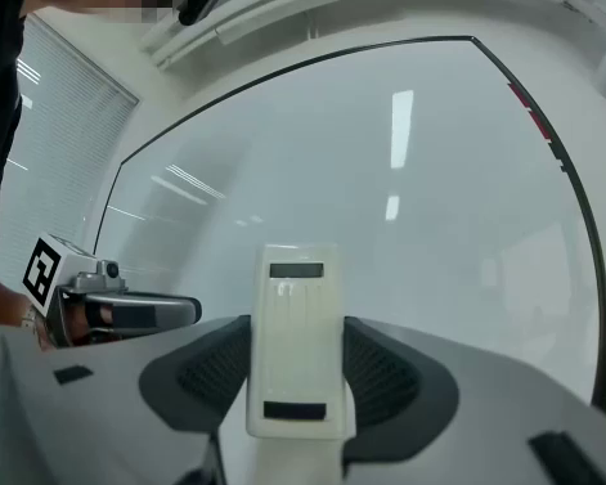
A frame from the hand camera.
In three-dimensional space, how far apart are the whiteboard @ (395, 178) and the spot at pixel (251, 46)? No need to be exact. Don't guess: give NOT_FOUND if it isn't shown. Approx. 71 in.
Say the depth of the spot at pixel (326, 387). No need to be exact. Approx. 4 in.
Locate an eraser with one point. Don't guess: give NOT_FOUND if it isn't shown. (295, 338)
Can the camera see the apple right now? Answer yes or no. No.
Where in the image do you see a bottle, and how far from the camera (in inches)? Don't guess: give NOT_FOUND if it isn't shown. NOT_FOUND
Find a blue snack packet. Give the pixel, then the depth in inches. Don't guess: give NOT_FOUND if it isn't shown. NOT_FOUND
